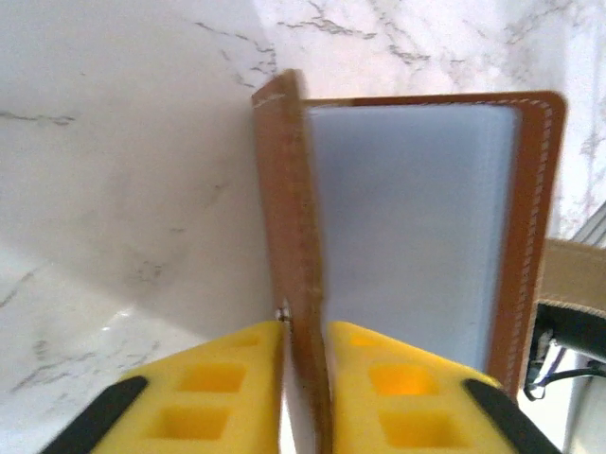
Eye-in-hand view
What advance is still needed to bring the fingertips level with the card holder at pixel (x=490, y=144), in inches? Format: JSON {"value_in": 1.1}
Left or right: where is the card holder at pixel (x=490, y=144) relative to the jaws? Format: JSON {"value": "right"}
